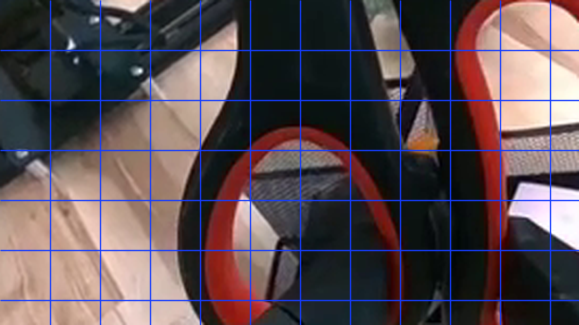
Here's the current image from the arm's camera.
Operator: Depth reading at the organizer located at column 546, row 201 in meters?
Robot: 0.365
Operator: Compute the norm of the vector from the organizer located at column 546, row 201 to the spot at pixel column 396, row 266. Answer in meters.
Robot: 0.295
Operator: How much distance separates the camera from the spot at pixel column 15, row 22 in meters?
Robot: 0.528
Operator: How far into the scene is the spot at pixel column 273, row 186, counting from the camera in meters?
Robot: 0.354
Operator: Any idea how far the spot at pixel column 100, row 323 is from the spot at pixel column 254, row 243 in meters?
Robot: 0.108
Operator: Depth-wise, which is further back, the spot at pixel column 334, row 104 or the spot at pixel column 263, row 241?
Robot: spot at pixel column 263, row 241
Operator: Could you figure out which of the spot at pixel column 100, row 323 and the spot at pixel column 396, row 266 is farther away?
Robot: spot at pixel column 100, row 323
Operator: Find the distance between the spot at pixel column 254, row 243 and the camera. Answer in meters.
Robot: 0.442
